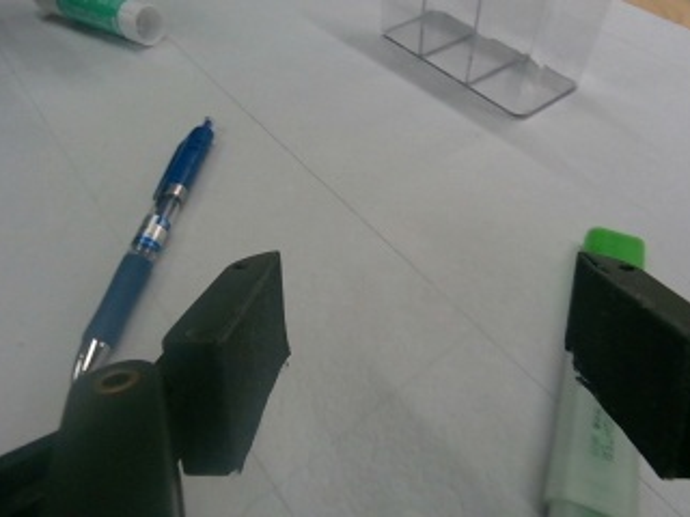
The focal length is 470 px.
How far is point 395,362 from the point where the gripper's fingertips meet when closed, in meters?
0.071

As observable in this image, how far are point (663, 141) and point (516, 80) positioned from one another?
8.7cm

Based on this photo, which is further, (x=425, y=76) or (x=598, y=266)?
(x=425, y=76)

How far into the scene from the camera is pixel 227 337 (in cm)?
7.0

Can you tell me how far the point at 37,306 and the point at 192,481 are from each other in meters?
0.102

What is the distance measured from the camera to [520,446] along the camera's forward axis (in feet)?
0.502

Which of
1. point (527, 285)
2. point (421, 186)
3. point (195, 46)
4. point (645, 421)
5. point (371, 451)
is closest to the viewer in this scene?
point (645, 421)

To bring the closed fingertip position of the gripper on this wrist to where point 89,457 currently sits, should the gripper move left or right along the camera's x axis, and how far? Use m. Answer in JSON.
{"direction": "left", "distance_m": 0.047}

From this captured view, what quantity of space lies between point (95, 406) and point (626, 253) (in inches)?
7.44

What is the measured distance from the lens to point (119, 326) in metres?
0.183

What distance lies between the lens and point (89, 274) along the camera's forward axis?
0.207m

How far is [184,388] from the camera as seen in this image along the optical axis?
7.0 cm

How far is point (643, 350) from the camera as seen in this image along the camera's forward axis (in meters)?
0.073

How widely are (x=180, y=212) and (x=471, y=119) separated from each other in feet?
0.534

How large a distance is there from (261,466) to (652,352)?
12.5 centimetres

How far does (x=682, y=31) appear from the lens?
31.6 cm

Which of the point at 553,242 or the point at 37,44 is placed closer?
the point at 553,242

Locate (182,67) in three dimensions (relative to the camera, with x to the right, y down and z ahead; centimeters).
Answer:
(-10.2, -12.0, 30.4)

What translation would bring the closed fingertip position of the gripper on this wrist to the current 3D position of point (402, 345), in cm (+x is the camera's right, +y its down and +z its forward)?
(0.4, 2.7, 6.7)

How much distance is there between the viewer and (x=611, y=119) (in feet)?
0.838

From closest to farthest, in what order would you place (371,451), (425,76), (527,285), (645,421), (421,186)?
(645,421) → (371,451) → (527,285) → (421,186) → (425,76)

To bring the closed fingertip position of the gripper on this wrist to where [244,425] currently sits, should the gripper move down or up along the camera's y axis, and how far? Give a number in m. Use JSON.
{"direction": "down", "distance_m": 0.021}

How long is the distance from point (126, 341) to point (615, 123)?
10.61 inches

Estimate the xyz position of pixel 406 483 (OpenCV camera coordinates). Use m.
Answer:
(0.020, 0.072, 0.149)

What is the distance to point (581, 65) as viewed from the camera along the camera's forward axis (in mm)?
265

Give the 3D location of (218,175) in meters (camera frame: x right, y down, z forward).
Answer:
(-0.062, -0.042, 0.241)

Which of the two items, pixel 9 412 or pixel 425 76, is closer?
pixel 9 412
